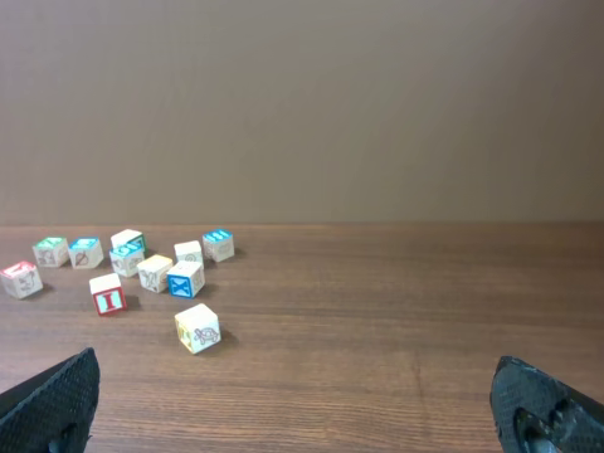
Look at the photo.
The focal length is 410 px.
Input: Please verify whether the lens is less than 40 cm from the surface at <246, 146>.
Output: No
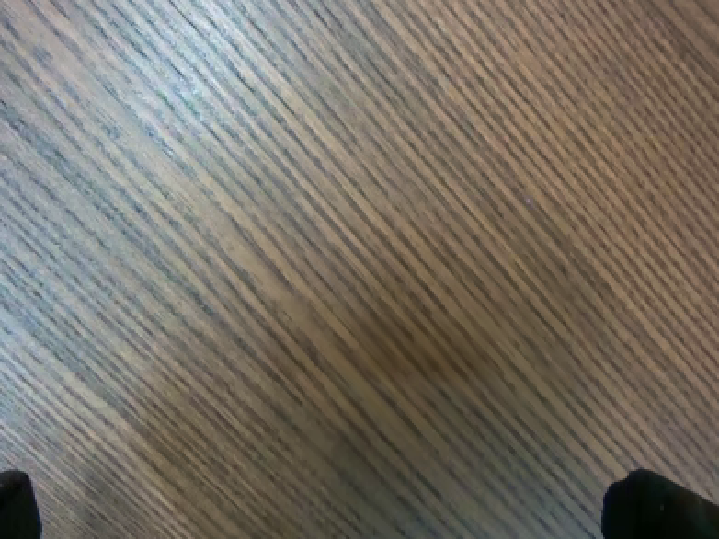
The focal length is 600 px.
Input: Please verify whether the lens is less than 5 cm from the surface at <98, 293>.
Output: No
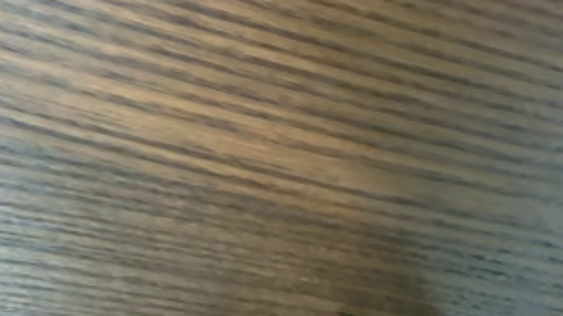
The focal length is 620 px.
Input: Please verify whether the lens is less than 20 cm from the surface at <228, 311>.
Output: Yes
